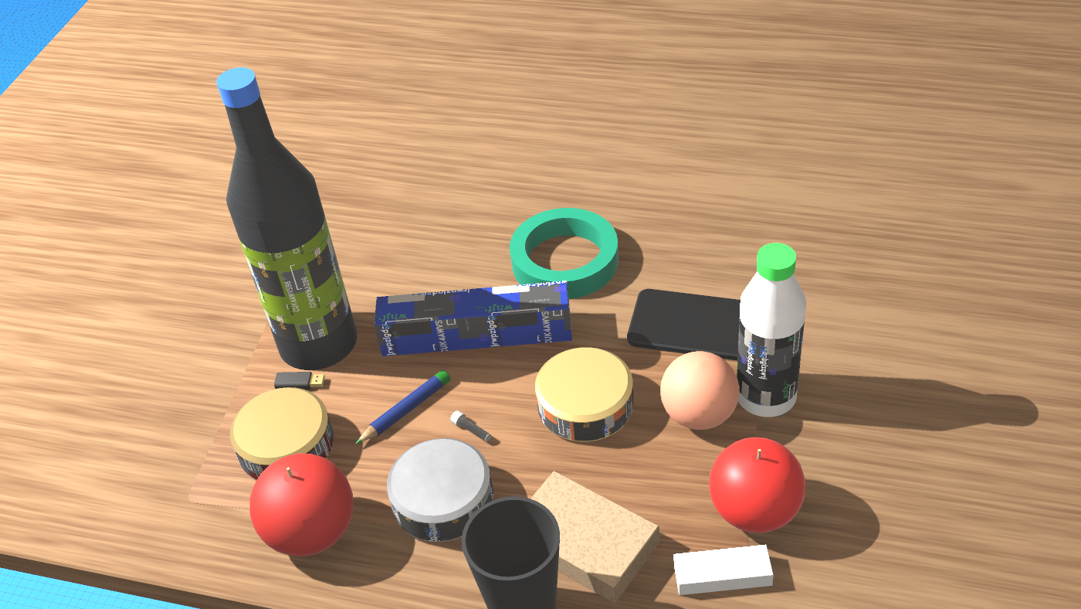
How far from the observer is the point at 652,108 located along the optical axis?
1.378 metres

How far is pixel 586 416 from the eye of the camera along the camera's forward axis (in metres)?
1.032

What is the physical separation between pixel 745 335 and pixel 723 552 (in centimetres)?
17.8

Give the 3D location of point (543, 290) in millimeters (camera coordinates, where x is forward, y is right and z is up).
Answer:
(1128, 2, 13)

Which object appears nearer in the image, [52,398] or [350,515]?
[350,515]

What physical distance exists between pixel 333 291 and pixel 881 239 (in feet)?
1.745

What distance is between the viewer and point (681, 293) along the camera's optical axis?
1.160 meters

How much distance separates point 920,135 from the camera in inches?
51.42

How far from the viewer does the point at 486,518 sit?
2.952ft

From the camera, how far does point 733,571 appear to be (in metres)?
0.937

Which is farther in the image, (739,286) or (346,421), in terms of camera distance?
(739,286)

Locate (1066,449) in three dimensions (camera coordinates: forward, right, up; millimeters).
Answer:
(1010, 434, -119)

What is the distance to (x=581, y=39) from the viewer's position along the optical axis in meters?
1.486

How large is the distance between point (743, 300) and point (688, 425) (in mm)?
119

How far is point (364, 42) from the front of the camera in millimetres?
1520

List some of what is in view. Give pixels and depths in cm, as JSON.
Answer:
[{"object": "ball", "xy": [699, 390], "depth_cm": 100.9}, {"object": "bottle", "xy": [284, 236], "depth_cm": 102.3}]

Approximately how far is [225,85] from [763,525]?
21.11 inches

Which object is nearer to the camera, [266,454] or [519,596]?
[519,596]
